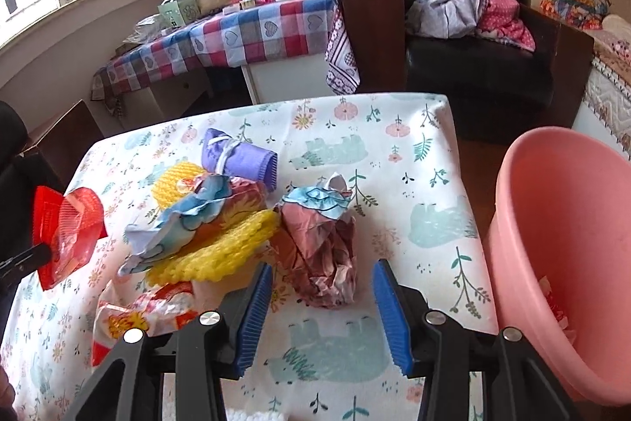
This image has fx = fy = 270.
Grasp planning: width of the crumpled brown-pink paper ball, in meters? about 0.047 m
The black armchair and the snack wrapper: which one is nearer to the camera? the snack wrapper
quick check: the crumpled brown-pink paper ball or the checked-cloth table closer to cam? the crumpled brown-pink paper ball
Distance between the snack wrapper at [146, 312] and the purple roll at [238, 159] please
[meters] about 0.133 m
